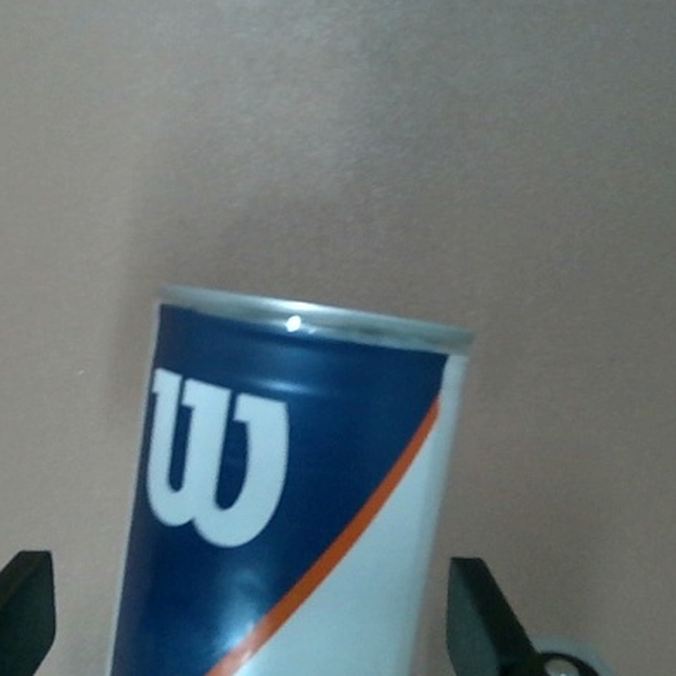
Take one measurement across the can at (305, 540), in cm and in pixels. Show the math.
Real size ≈ 6.3 cm
Edge pixels: (132, 516), (428, 558)
Size in pixels = √((428 − 132)² + (558 − 516)²) = 299 px
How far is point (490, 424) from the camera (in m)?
0.197
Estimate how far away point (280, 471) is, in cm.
12.7
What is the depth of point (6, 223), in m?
0.205
